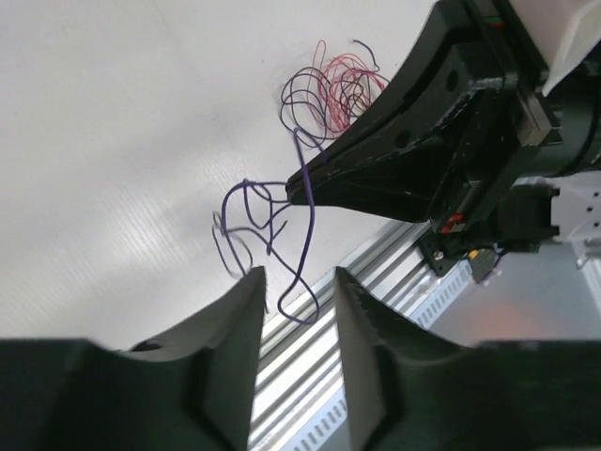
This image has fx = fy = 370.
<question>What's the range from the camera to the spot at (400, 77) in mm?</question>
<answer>About 164 millimetres</answer>
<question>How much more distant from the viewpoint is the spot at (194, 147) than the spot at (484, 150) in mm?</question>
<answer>About 246 millimetres</answer>
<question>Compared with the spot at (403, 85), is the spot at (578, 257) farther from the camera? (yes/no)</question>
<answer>Yes</answer>
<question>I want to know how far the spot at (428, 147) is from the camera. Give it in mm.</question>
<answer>About 158 millimetres</answer>
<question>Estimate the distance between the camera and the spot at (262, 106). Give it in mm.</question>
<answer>About 432 millimetres</answer>
